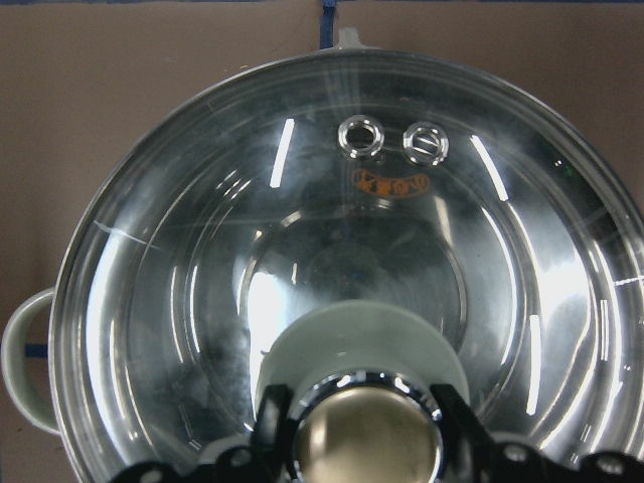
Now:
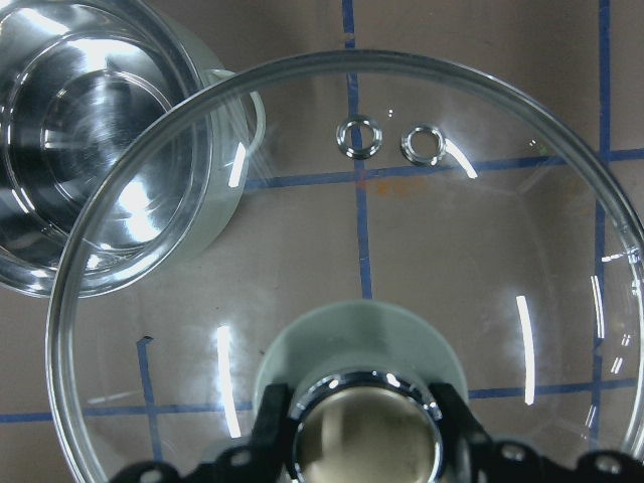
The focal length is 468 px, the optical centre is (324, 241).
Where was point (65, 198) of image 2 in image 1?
hidden
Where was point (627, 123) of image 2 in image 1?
out of view
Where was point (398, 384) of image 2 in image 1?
moved
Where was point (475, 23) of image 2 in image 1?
out of view
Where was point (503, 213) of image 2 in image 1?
out of view
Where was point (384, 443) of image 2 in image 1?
moved
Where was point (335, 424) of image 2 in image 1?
moved
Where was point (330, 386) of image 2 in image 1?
moved
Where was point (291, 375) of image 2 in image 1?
moved
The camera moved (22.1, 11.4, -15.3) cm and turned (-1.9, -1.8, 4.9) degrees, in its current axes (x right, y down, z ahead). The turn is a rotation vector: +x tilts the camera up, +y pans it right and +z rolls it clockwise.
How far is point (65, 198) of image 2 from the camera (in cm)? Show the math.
Match in image 1: hidden, so can't triangulate
Estimated depth ≈ 43.7 cm
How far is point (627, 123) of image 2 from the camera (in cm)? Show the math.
Match in image 1: out of view, so can't triangulate
Estimated depth ≈ 44.2 cm
